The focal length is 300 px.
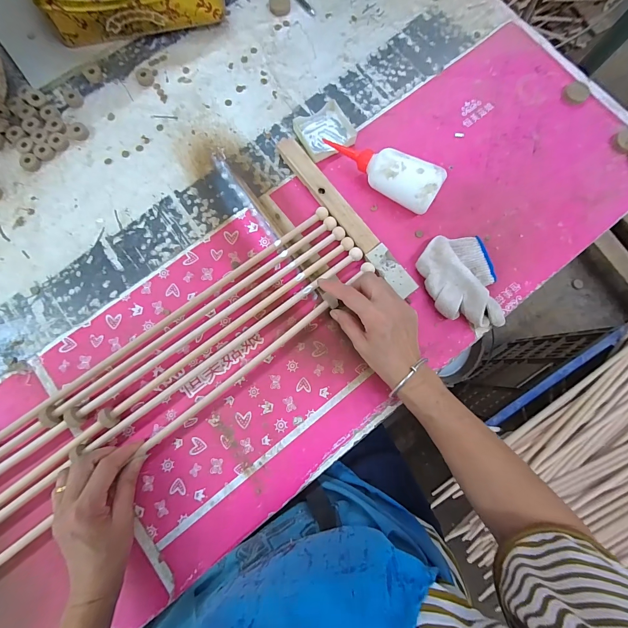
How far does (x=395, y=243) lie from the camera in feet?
1.43

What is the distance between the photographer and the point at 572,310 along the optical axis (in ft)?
3.56

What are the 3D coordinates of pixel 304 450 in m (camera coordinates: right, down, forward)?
(-0.012, 0.177, 0.385)

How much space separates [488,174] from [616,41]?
1.387 ft

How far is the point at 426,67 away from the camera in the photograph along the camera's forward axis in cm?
48.5

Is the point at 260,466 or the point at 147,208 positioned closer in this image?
the point at 260,466

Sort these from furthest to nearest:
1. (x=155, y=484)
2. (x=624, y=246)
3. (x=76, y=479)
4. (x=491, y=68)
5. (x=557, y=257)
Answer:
(x=624, y=246), (x=491, y=68), (x=557, y=257), (x=155, y=484), (x=76, y=479)

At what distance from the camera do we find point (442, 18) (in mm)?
501

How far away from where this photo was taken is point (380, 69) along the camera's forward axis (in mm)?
484

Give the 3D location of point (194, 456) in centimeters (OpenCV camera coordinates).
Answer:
(-15.4, 18.3, 38.3)

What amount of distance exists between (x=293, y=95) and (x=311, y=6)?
0.17 m

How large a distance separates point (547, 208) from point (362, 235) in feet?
0.94

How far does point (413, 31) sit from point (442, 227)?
0.35 metres

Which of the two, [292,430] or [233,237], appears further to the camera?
[233,237]

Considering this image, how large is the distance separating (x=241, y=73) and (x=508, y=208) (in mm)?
470

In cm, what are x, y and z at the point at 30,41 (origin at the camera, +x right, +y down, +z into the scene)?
(-44.8, -43.0, 47.1)

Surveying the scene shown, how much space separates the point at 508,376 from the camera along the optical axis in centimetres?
80.4

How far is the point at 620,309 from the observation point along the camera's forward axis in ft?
3.43

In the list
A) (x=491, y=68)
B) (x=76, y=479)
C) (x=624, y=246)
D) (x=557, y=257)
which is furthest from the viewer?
(x=624, y=246)

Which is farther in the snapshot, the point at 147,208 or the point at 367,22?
the point at 367,22

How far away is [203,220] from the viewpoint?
0.44 meters

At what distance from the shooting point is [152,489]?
375mm

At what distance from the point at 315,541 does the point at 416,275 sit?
0.34 meters
